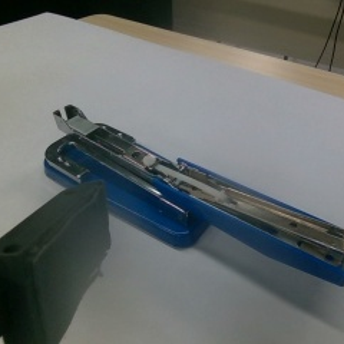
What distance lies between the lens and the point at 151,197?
0.193 m

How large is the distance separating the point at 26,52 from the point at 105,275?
13.86 inches

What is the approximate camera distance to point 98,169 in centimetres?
21.6

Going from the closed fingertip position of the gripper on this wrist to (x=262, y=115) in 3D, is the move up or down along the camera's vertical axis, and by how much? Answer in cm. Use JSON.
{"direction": "up", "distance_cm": 6.1}

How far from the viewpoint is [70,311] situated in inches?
2.82

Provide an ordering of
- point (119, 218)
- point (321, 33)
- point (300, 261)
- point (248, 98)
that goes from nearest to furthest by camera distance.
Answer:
1. point (300, 261)
2. point (119, 218)
3. point (248, 98)
4. point (321, 33)

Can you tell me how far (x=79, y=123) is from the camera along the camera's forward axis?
8.94 inches

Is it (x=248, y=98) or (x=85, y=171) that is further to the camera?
(x=248, y=98)

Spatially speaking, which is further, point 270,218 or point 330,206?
point 330,206

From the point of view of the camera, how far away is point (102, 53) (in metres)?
0.408

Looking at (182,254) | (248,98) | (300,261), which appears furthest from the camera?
(248,98)

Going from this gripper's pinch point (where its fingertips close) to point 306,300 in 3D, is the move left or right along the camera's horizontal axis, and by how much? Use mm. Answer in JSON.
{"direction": "right", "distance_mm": 42}

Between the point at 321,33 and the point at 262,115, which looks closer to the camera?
the point at 262,115

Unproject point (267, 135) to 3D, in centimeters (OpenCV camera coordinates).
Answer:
(8.1, -3.1, 25.7)

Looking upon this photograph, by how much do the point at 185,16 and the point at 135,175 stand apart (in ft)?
5.376

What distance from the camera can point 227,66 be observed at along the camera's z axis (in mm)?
360

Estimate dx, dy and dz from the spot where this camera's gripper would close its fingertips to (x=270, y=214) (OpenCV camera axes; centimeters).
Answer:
(2.3, 1.3, 4.1)

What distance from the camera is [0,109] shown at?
0.317 meters

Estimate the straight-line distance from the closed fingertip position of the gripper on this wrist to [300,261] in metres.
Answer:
0.056

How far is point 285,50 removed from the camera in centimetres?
138.5

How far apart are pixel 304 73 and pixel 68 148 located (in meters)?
0.309

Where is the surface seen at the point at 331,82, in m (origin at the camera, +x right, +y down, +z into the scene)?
(0.199, -0.113, 0.363)

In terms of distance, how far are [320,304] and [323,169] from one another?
10.7 centimetres

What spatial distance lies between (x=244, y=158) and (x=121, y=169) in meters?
0.094

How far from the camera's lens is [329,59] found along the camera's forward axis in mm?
1273

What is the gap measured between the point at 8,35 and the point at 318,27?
121.8cm

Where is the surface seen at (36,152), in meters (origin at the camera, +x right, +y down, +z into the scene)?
(-0.105, -0.015, 0.264)
